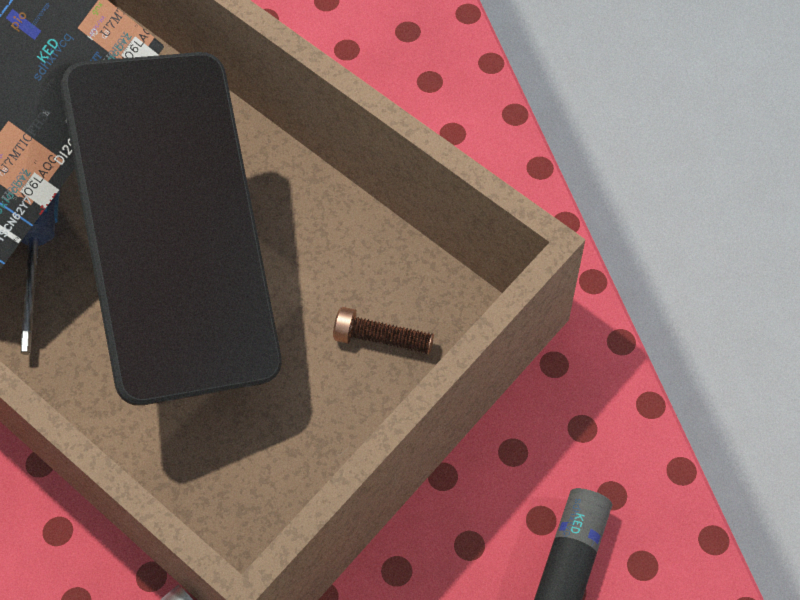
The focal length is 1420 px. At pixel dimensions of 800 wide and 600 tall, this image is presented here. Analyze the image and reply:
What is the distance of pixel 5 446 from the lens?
618 millimetres

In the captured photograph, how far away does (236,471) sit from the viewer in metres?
0.608

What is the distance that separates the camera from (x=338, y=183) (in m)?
0.670

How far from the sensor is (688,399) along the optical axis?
1.384m

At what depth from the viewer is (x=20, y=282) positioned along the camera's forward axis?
25.58 inches

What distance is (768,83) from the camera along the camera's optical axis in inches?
60.87

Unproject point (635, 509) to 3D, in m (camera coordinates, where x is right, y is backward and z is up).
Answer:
(0.099, -0.600, -0.088)

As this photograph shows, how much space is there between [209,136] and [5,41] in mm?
90

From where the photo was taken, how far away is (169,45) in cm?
70.7

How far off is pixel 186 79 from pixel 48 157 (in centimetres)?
6.6

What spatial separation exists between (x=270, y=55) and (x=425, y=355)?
15.0cm

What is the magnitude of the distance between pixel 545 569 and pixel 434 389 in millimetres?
93

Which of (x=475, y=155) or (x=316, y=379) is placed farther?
(x=475, y=155)

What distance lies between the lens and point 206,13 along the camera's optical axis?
646mm

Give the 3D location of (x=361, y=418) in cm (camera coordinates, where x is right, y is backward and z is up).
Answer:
(-1.7, -61.7, -5.1)

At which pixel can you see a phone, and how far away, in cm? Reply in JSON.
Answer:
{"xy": [170, 226], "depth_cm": 58.3}

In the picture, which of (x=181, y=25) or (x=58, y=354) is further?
(x=181, y=25)

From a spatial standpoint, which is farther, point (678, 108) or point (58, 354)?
point (678, 108)
